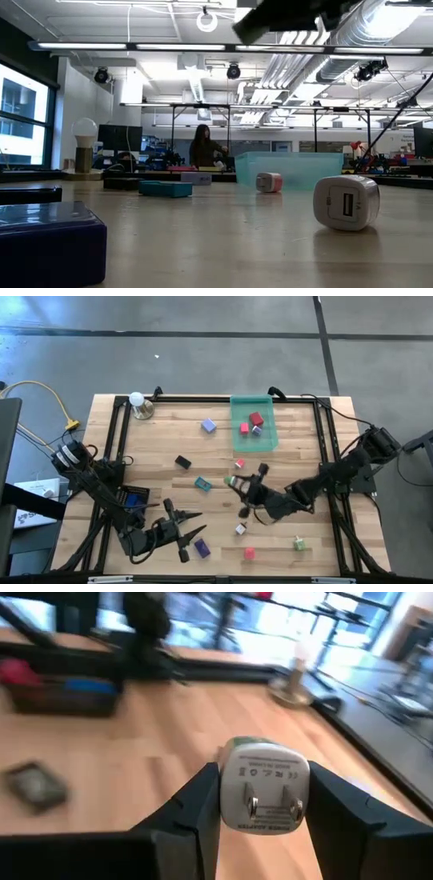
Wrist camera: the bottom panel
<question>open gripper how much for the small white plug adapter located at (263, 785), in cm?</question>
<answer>2.9 cm</answer>
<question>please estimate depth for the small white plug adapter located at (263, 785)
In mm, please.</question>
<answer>90 mm</answer>
